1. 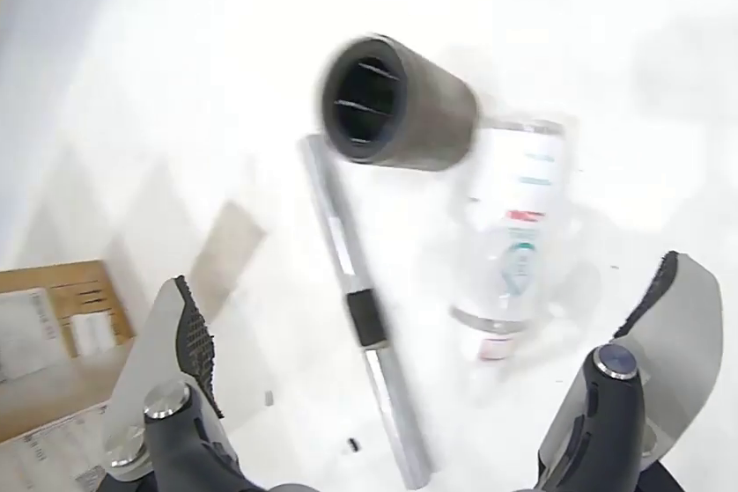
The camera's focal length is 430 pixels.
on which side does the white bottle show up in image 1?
Right
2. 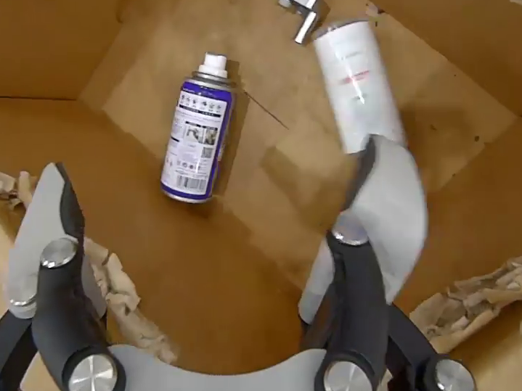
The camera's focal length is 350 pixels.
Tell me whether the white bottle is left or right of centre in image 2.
Right
